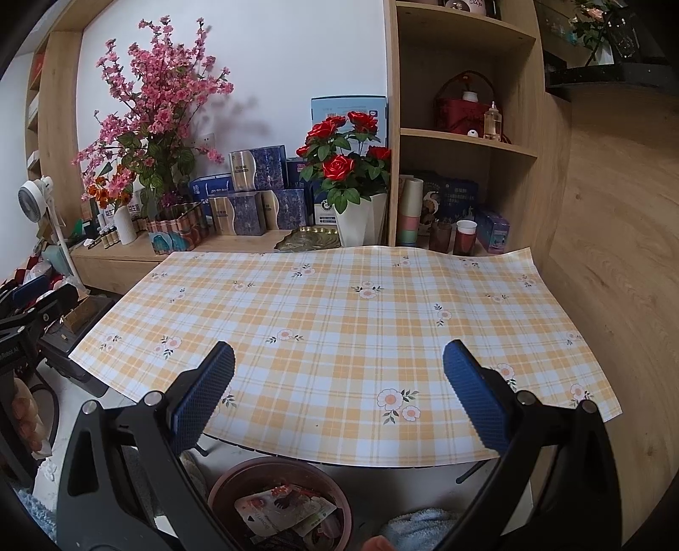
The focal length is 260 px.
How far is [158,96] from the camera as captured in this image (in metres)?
0.622

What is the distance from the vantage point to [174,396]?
0.067 m

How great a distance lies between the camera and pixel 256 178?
0.895m

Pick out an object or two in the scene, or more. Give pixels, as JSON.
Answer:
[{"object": "brown round bin", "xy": [225, 483]}, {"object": "fan", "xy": [34, 199]}]

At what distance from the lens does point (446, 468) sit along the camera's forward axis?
0.596 meters

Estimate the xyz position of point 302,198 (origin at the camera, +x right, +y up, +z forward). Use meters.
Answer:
(-0.138, 0.270, 0.927)

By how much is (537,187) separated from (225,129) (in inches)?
48.13

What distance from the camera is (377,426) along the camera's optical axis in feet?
1.038

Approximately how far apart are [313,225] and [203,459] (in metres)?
0.983

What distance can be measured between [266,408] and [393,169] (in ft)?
1.983

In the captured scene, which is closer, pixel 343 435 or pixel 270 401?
pixel 343 435

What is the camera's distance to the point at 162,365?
0.390m

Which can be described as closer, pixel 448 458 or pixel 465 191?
pixel 448 458

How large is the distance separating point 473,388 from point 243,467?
0.494 metres

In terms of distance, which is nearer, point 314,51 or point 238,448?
point 238,448

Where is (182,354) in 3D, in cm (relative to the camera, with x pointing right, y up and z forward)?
(-30.7, -16.0, 42.3)

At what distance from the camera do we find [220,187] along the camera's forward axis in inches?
39.67

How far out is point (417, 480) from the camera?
1.900ft
